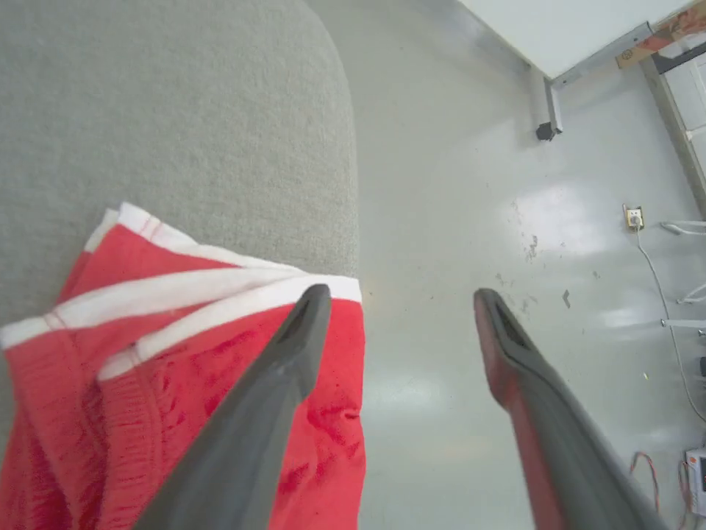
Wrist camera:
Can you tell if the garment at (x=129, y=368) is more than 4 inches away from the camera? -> yes
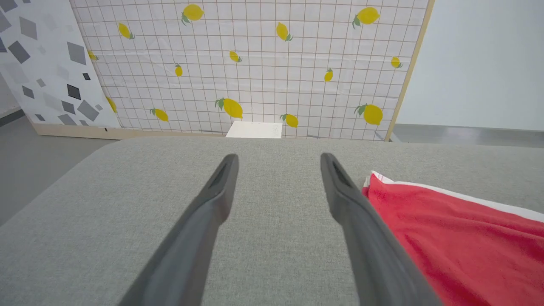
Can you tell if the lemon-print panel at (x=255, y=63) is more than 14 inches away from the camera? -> yes
